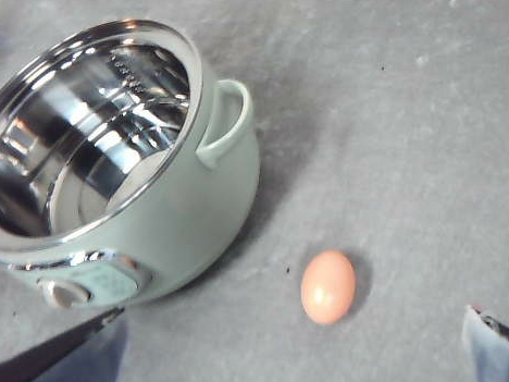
how much further forward from the fingertips to the egg
Tell me briefly.
=> Close to 0.223 m.
How should I move, left or right, to get my gripper in line with the egg? Tell me briefly.
=> Right, judging by the image.
